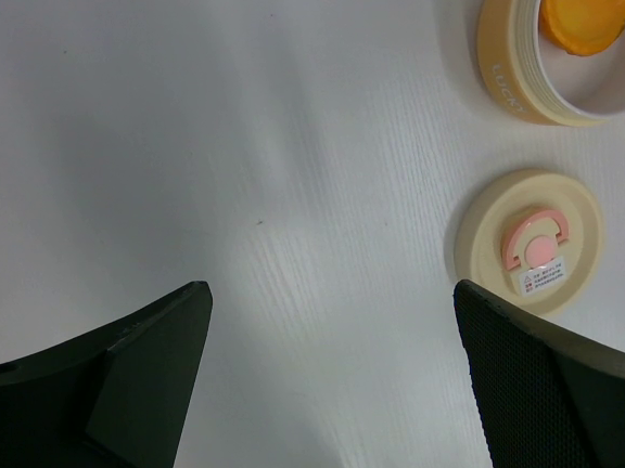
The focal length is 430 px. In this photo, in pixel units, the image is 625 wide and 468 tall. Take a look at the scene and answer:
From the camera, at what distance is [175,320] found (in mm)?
118

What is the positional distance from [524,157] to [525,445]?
258 millimetres

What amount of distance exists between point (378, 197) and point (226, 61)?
0.127 meters

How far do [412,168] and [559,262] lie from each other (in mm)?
136

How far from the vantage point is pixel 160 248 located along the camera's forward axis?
0.865ft

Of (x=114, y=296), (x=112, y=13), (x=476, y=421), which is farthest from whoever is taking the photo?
(x=476, y=421)

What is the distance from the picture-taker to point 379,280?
0.301m

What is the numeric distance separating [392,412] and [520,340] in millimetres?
265

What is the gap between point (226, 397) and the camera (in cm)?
29.7

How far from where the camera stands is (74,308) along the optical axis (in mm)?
261

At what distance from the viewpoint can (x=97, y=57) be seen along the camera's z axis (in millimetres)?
233

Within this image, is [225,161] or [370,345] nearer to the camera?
[225,161]

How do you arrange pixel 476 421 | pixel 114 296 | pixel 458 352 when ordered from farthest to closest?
pixel 476 421 → pixel 458 352 → pixel 114 296

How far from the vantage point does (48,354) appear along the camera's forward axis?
0.284 feet

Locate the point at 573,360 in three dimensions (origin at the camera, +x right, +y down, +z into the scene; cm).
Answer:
(4.9, 2.3, 7.6)

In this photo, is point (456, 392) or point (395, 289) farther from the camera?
point (456, 392)

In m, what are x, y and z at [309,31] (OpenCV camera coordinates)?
(-0.002, -0.120, 0.252)

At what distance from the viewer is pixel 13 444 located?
0.062 metres

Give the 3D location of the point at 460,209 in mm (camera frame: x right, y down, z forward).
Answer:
(107, -18, 301)

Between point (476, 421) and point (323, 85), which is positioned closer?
point (323, 85)

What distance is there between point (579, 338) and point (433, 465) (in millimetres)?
324

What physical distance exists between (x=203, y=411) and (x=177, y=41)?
23.9cm

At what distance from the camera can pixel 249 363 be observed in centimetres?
29.5
